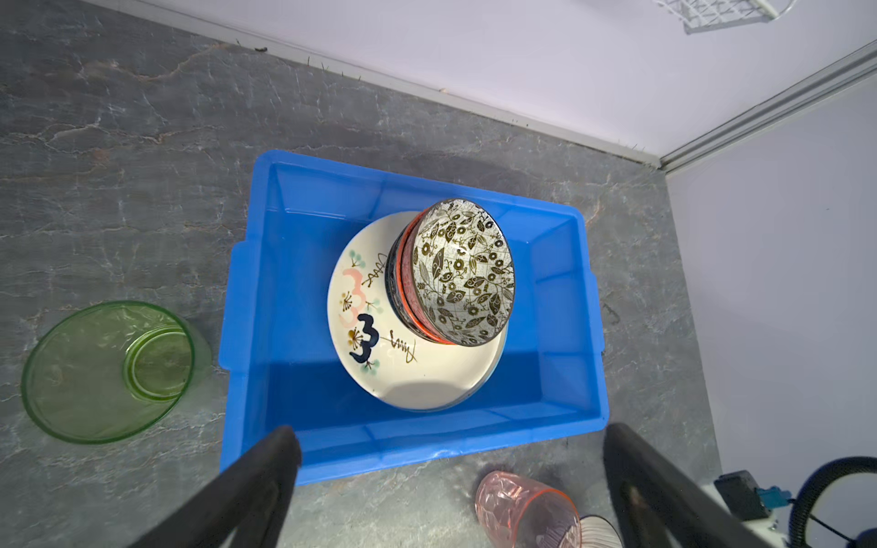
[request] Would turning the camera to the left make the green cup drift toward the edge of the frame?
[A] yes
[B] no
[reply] [B] no
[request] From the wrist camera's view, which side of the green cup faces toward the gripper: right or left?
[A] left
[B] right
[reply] [B] right
